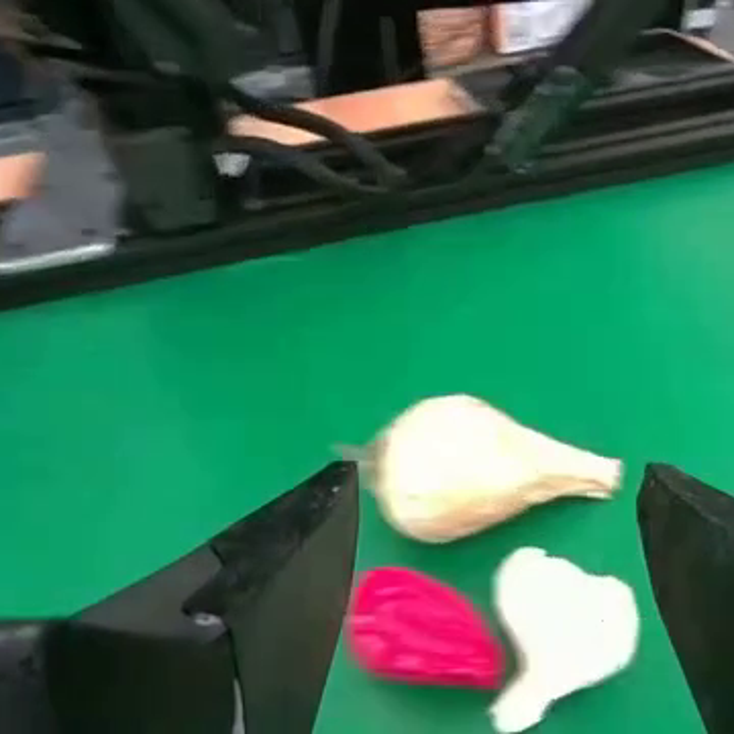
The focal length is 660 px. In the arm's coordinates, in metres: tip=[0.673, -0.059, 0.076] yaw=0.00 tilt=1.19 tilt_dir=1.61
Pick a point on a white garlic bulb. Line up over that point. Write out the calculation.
White garlic bulb: pixel (565, 624)
Going straight down, the gripper lands at: (519, 663)
Gap right in the image ~ 0.011 m
Gap up in the image ~ 0.006 m
Image right, in the arm's axes = (cos(yaw), sin(yaw)) = (cos(0.00), sin(0.00)) = (1.000, 0.000)
Image up, in the arm's axes = (-sin(yaw), cos(yaw)) = (0.000, 1.000)
Move = gap right * image right + gap up * image up = 0.011 * (1.000, 0.000) + 0.006 * (0.000, 1.000) = (0.011, 0.006) m
Goal = tip + move = (0.673, -0.059) + (0.011, 0.006) = (0.684, -0.053) m
Length of the move = sqrt(0.011**2 + 0.006**2) = 0.013 m
Lined up to begin with (within 0.02 m)? 0.013 < 0.02, so yes
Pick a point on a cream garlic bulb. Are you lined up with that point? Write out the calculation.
Cream garlic bulb: pixel (482, 469)
Going straight down, the gripper lands at: (519, 663)
Gap right in the image ~ -0.006 m
Gap up in the image ~ 0.044 m
Image right, in the arm's axes = (cos(yaw), sin(yaw)) = (cos(0.00), sin(0.00)) = (1.000, 0.000)
Image up, in the arm's axes = (-sin(yaw), cos(yaw)) = (0.000, 1.000)
Move = gap right * image right + gap up * image up = -0.006 * (1.000, 0.000) + 0.044 * (0.000, 1.000) = (-0.006, 0.044) m
Goal = tip + move = (0.673, -0.059) + (-0.006, 0.044) = (0.667, -0.015) m
Length of the move = sqrt((-0.006)**2 + 0.044**2) = 0.044 m
Lined up (within 0.02 m)? 0.044 >= 0.02, so no
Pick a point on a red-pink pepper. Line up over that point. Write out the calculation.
Red-pink pepper: pixel (423, 624)
Going straight down, the gripper lands at: (519, 663)
Gap right in the image ~ -0.022 m
Gap up in the image ~ 0.008 m
Image right, in the arm's axes = (cos(yaw), sin(yaw)) = (cos(0.00), sin(0.00)) = (1.000, 0.000)
Image up, in the arm's axes = (-sin(yaw), cos(yaw)) = (0.000, 1.000)
Move = gap right * image right + gap up * image up = -0.022 * (1.000, 0.000) + 0.008 * (0.000, 1.000) = (-0.022, 0.008) m
Goal = tip + move = (0.673, -0.059) + (-0.022, 0.008) = (0.651, -0.051) m
Length of the move = sqrt((-0.022)**2 + 0.008**2) = 0.023 m
Lined up to begin with (within 0.02 m)? 0.023 >= 0.02, so no
